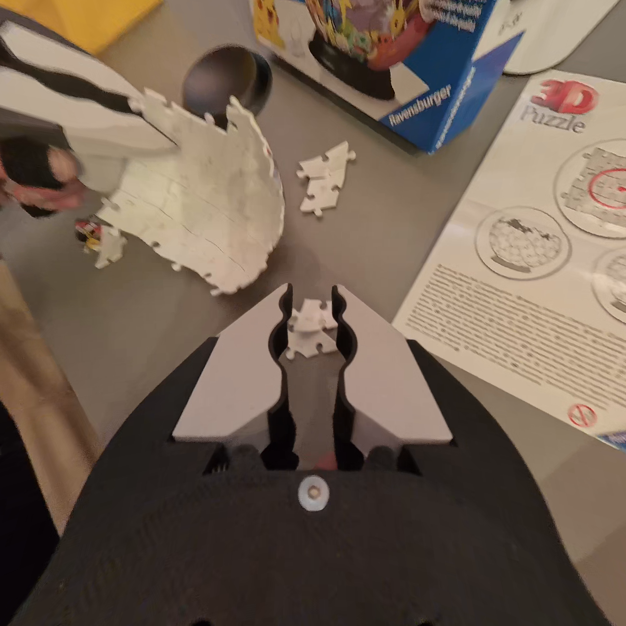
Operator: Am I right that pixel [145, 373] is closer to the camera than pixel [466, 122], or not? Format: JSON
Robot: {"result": false}
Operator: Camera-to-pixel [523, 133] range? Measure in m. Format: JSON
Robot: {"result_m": 0.176}
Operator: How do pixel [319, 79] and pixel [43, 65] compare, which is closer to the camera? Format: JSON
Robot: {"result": "pixel [43, 65]"}
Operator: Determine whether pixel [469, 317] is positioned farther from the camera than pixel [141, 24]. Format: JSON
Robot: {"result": false}
